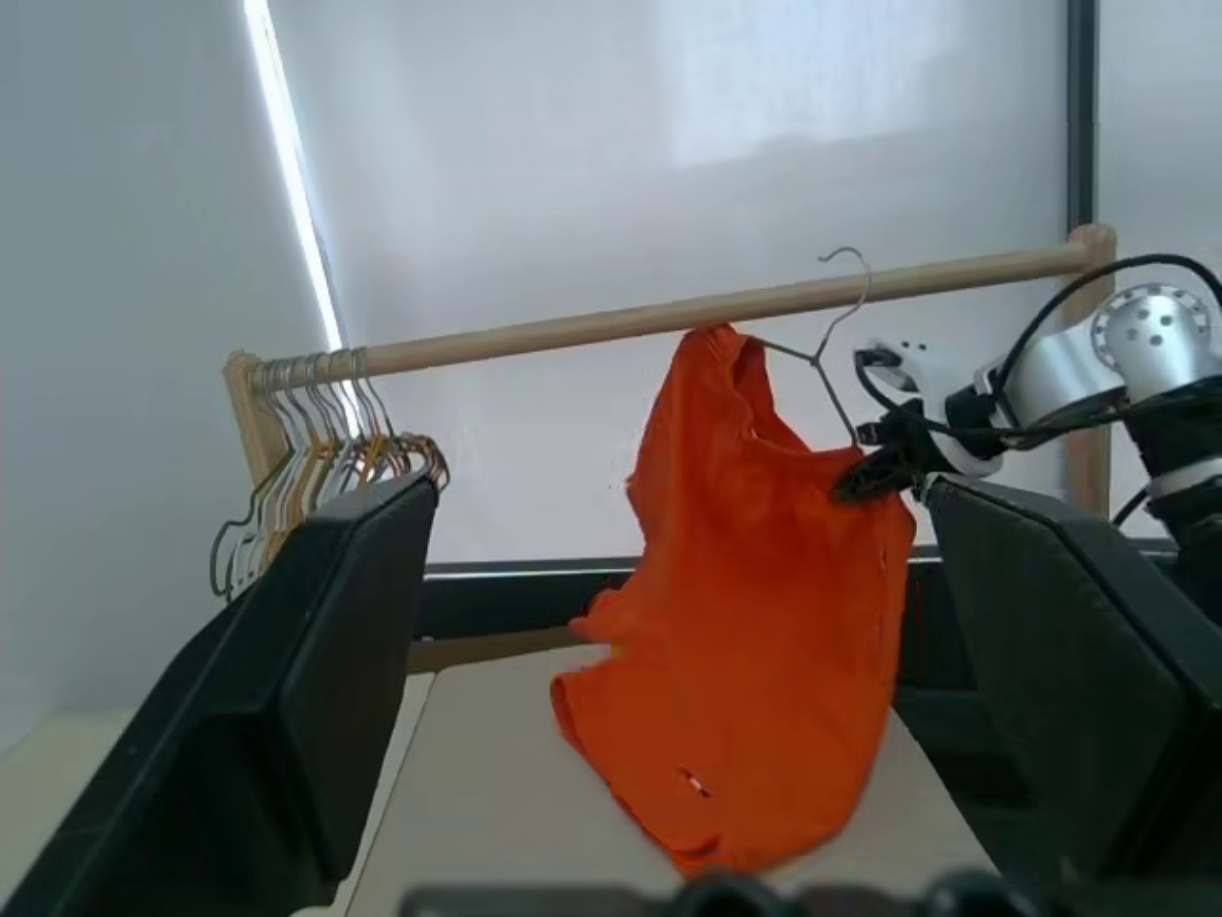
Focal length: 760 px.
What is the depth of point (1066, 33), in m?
0.86
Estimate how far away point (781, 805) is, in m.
0.49
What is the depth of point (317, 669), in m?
0.07
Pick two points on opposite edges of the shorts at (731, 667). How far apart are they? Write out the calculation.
Physical size ≈ 28.9 cm
Endpoints: (664, 849), (813, 451)
Apparent size = √((813 − 664)² + (849 − 451)²) = 425 px
